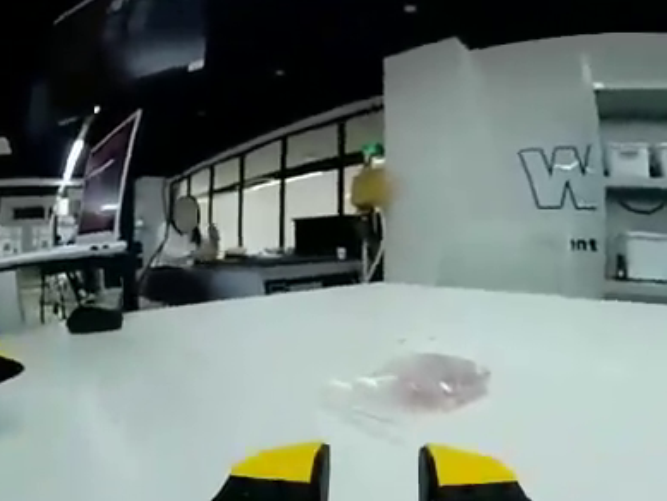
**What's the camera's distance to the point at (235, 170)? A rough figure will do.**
Around 518 cm.

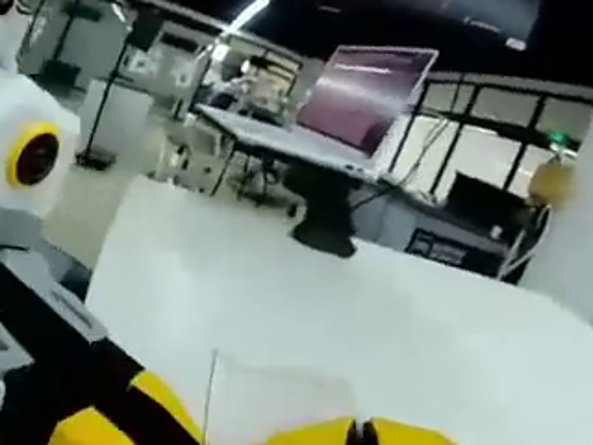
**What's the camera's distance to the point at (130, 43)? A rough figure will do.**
Around 301 cm.

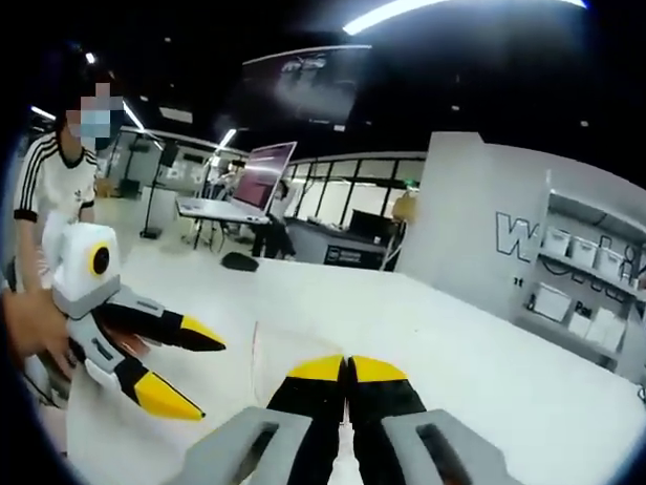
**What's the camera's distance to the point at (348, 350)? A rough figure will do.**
Around 32 cm.

